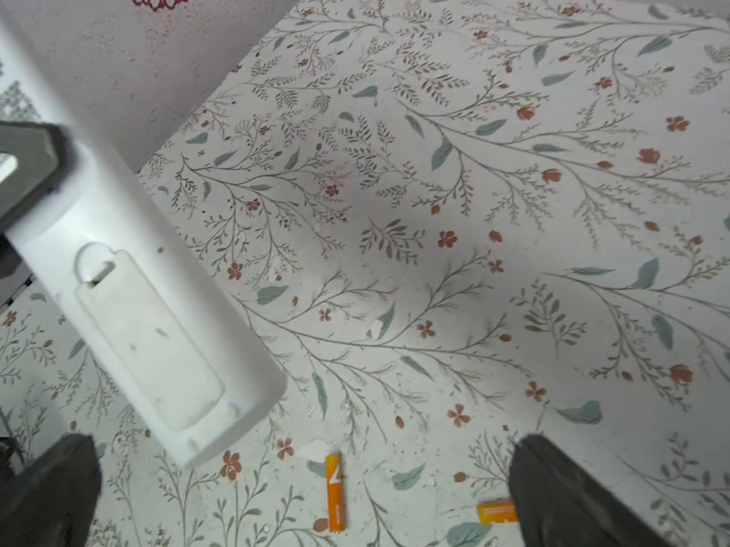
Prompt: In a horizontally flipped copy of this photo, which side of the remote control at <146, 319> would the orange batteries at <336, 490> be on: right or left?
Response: Left

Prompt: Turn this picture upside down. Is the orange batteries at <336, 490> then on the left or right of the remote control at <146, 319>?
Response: Left

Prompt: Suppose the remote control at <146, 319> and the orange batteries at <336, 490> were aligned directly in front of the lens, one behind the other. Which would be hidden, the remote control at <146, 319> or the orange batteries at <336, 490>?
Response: The orange batteries

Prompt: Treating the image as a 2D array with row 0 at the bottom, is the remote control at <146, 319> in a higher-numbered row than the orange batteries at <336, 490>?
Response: Yes

